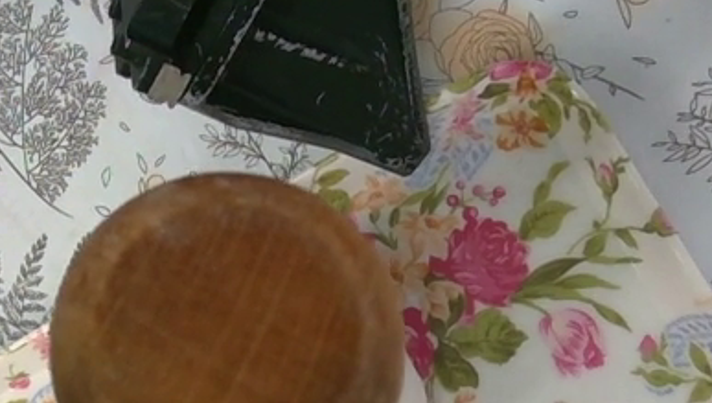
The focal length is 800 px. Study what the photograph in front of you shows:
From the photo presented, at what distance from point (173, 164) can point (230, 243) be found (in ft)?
0.626

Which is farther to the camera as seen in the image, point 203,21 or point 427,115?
point 427,115

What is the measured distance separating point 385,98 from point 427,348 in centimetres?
7.6

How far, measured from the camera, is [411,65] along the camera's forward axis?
0.220 meters

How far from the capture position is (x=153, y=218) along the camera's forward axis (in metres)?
0.085

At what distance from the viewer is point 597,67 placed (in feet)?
0.818

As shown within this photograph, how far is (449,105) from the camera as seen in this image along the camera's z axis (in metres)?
0.241

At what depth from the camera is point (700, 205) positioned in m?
0.239

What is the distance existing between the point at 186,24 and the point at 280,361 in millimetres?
115

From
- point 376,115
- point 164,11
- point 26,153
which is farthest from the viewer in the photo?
point 26,153

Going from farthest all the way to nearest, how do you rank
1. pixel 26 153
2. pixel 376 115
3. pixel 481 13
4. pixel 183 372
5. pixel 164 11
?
1. pixel 26 153
2. pixel 481 13
3. pixel 376 115
4. pixel 164 11
5. pixel 183 372

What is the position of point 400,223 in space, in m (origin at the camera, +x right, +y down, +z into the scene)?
(0.013, 0.007, 0.249)

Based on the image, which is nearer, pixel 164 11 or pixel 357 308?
pixel 357 308

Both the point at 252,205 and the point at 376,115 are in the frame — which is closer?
the point at 252,205

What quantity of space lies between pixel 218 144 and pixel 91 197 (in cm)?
5.0

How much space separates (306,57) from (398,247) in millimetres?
71

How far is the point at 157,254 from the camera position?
0.272 ft

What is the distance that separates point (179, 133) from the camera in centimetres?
26.9

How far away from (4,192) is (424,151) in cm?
15.2

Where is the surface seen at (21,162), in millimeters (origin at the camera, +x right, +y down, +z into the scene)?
(-122, -15, 279)

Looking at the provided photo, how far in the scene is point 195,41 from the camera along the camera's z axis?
18.0 centimetres

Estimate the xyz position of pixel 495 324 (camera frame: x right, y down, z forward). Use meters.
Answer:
(0.040, 0.037, 0.240)

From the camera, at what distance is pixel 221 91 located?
19.5 cm
